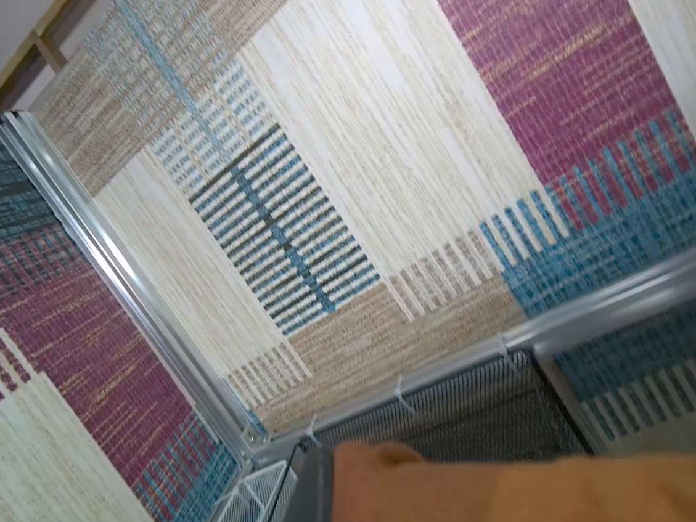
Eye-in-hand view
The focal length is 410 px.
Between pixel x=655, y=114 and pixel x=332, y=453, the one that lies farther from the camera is pixel x=655, y=114.
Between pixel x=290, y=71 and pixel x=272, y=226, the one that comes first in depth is pixel x=290, y=71.
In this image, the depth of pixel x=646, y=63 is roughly 0.387 meters.
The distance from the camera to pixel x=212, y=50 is 0.444 meters.
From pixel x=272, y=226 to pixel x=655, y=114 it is 0.414 meters.
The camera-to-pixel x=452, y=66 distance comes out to 0.411 meters.
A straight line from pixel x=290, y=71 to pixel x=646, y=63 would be 0.345 meters long.
